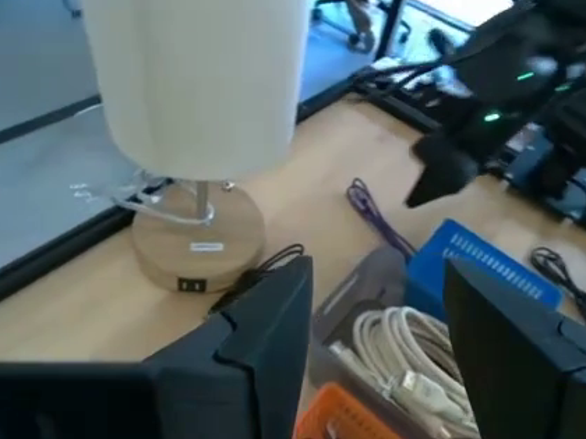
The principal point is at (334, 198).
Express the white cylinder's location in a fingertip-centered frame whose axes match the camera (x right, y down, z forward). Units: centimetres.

(-8.8, -12.7, 14.2)

